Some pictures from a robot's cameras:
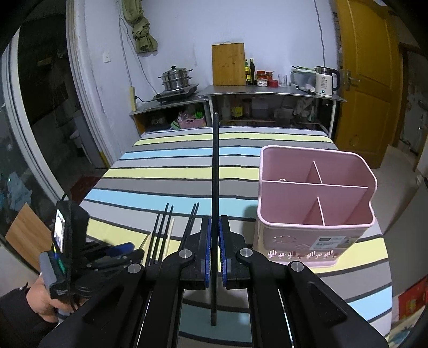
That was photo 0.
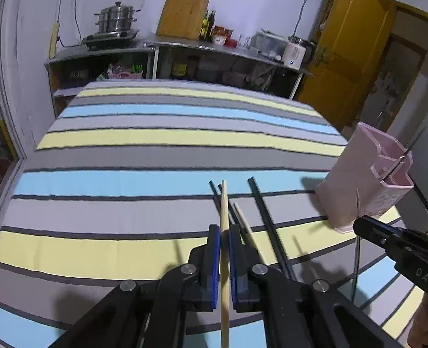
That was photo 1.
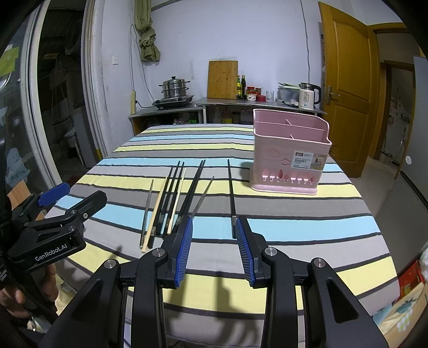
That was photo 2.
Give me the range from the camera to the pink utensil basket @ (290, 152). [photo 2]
26.1 cm
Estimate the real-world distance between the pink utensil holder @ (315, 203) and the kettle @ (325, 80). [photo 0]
122.1 cm
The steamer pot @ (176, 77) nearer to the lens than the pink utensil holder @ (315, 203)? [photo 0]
no
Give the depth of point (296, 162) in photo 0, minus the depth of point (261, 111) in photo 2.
-12.4 cm
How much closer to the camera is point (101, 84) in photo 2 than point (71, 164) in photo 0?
141.6 cm
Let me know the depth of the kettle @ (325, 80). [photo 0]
82.5 cm
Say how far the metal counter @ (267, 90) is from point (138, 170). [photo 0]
109.3 cm
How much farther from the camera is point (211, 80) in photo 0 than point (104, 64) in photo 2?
54.5 cm
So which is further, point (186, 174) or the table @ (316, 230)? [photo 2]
point (186, 174)
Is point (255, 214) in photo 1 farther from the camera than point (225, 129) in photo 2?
no
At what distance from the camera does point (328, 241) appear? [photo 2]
20.3 cm
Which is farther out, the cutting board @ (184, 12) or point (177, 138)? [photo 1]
the cutting board @ (184, 12)
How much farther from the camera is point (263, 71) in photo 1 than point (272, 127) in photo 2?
114.1 cm
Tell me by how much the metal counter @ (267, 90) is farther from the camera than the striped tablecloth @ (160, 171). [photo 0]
63.0 cm
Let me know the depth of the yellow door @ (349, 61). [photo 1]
120.9 cm
